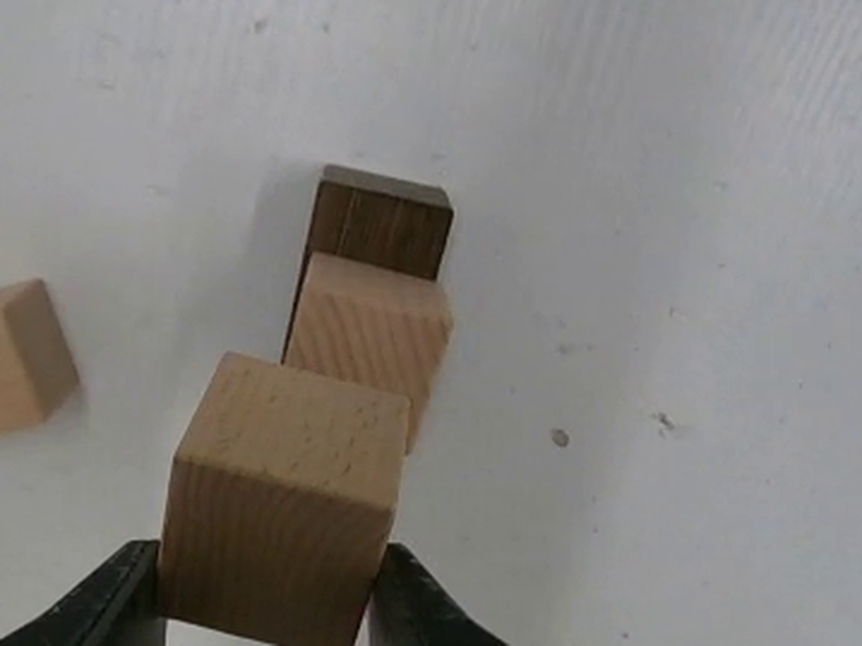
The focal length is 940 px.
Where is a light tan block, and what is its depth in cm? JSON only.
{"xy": [370, 325], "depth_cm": 17.8}
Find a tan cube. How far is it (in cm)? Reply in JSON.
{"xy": [289, 457], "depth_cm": 12.4}
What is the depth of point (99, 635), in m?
0.103
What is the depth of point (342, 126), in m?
0.220
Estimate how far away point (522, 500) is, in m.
0.257
